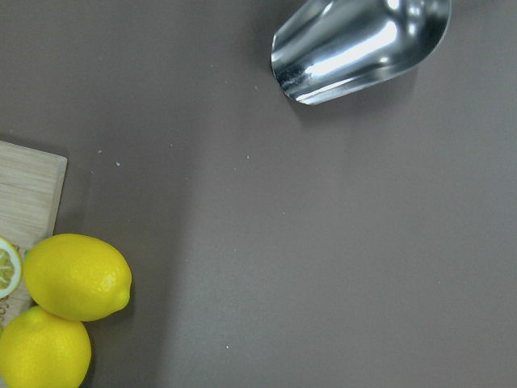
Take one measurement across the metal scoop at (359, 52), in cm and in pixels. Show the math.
Physical span ~ 13.3 cm
Edges: (271, 52), (430, 52)
Span in the image = 430 - 271 = 159 px
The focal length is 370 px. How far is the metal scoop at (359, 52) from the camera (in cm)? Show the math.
Depth = focal length * physical span / span in the image = 370 * 13.3 / 159 = 30.9 cm
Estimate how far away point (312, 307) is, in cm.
35.9
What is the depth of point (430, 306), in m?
0.363
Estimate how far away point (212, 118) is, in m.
0.344
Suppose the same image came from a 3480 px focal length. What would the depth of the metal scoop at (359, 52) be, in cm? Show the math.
Depth = focal length * physical span / span in the image = 3480 * 13.3 / 159 = 291.1 cm
